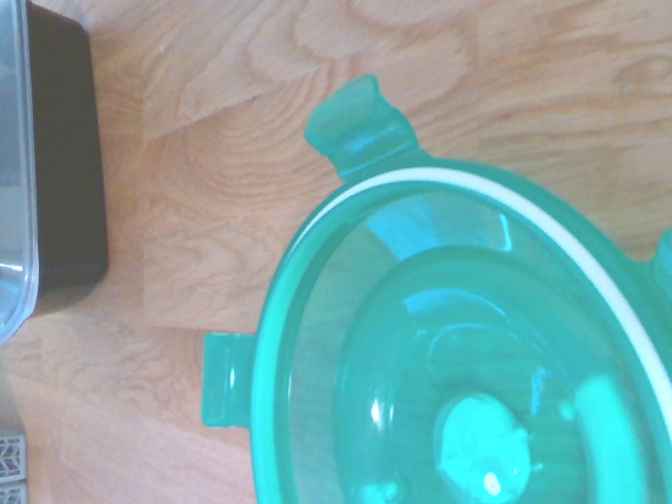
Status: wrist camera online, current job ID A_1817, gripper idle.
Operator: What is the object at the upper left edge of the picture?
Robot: It is a black container with a clear top.
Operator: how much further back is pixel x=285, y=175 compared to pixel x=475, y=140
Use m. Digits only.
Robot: 0.076
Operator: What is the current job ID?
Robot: A_1817
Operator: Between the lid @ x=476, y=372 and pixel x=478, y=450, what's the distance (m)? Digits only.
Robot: 0.022
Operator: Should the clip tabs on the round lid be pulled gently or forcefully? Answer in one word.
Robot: Gently
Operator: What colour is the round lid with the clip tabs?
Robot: Teal green
